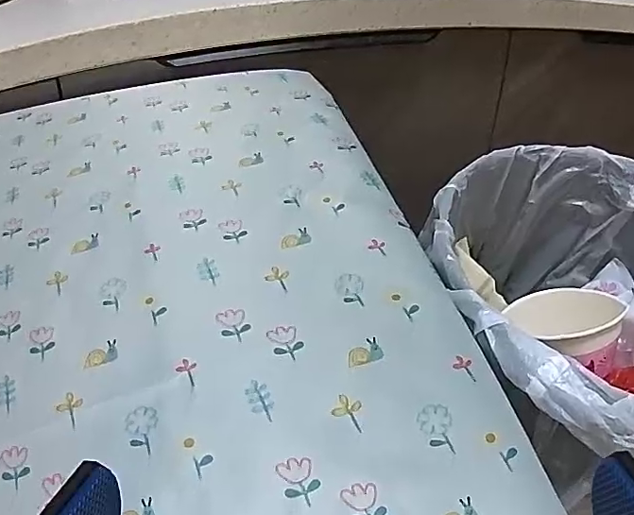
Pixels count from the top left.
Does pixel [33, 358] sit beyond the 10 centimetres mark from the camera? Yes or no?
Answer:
Yes
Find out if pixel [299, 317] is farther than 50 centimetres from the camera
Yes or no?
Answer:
No
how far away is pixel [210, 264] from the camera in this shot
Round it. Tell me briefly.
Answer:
The depth is 34 centimetres.
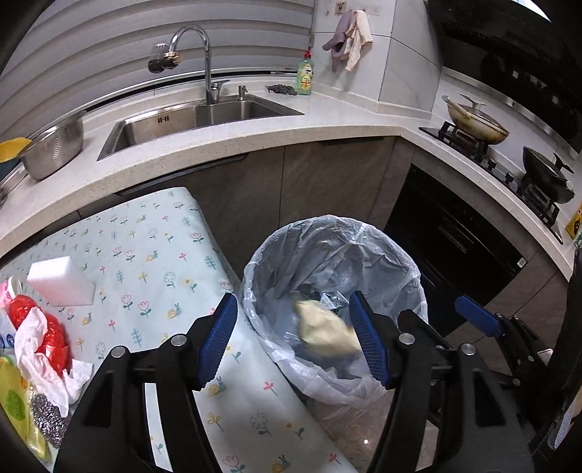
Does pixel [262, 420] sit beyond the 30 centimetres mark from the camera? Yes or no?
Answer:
No
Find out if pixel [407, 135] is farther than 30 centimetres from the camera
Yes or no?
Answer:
Yes
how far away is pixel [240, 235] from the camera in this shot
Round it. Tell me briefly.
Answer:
The depth is 63 centimetres.
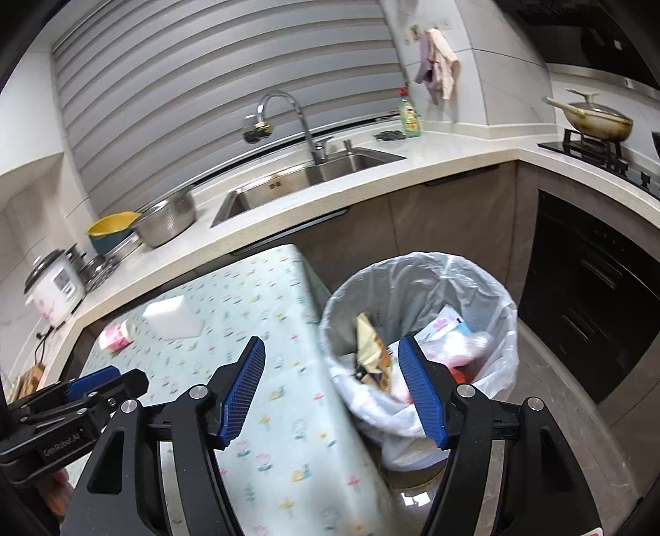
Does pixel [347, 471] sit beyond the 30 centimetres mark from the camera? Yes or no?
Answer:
No
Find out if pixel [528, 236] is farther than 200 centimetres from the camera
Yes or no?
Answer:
No
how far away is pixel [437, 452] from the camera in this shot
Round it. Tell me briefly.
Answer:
The depth is 25 centimetres.
